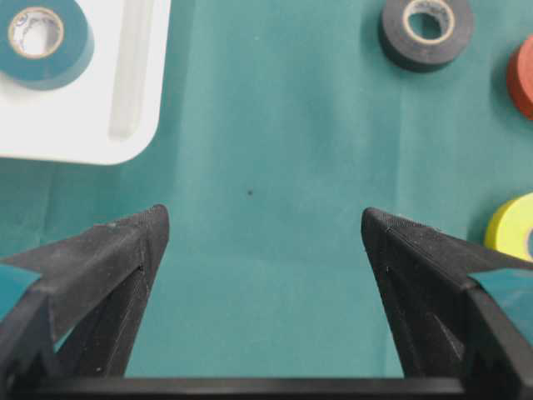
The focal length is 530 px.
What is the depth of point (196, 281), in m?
0.36
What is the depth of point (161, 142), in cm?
37.8
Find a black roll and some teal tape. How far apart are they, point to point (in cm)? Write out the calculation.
Black roll: pixel (415, 53), depth ≈ 37.6 cm
Teal tape: pixel (52, 71), depth ≈ 36.1 cm
Difference in the image plane ≈ 25.3 cm
Depth difference = 37.6 − 36.1 = 1.5 cm
Distance = √(difference in the image plane² + depth difference²) = √(25.3² + 1.5²) = 25.3 cm
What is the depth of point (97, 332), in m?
0.13
